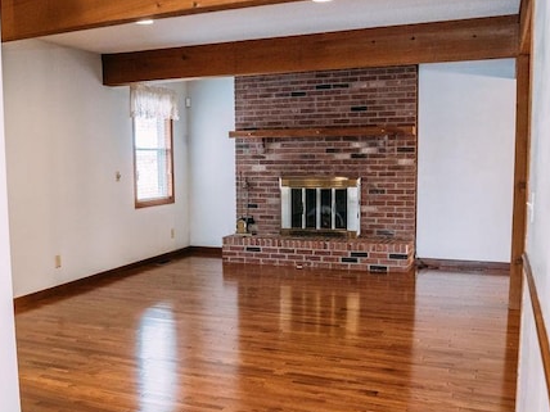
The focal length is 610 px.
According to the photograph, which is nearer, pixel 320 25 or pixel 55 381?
pixel 55 381

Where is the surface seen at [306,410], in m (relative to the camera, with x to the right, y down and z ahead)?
(0.16, 1.05, 3.11)

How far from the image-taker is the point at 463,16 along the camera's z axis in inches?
198

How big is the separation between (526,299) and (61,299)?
422 centimetres

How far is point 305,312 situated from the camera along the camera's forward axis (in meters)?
5.07

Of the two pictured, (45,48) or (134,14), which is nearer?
(134,14)

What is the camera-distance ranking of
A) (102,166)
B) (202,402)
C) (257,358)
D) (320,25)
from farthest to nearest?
(102,166)
(320,25)
(257,358)
(202,402)

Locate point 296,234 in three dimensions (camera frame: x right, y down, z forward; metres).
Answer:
(0.25, 0.35, 7.48)

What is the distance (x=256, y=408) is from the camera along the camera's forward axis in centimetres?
312

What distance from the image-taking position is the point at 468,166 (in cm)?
703

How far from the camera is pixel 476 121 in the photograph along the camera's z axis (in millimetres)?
6958

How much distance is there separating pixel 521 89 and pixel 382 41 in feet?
3.92

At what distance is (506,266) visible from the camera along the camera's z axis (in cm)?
692

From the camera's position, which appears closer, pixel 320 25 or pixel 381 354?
pixel 381 354

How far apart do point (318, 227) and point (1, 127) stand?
16.6 feet

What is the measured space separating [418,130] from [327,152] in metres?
1.06

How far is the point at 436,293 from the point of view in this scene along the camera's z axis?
579 cm

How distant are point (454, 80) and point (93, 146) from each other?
4013 mm

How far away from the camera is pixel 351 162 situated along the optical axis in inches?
287

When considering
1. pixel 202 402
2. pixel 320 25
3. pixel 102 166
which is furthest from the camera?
pixel 102 166

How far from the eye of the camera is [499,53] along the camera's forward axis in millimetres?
5183

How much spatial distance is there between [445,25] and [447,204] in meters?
2.47

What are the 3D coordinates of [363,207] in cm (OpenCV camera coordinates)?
(102, 2, 726)
